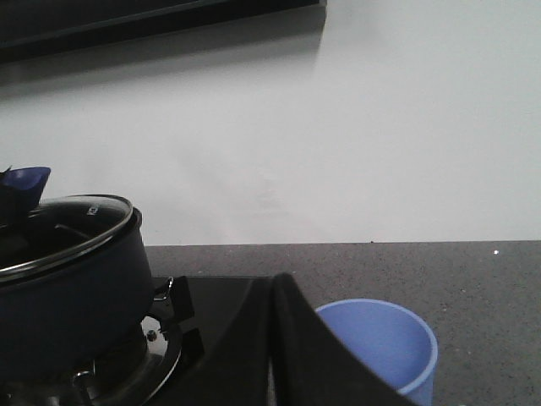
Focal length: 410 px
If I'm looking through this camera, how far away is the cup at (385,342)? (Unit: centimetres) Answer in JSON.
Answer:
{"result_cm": 26.1}
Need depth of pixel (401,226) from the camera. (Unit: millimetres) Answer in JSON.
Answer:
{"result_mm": 562}
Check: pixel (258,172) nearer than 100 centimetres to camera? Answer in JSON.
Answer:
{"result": true}
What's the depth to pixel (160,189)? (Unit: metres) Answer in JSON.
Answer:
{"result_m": 0.629}
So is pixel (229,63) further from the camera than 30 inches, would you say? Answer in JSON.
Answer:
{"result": false}
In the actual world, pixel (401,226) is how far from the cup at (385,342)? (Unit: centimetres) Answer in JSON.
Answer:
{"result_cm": 32.3}
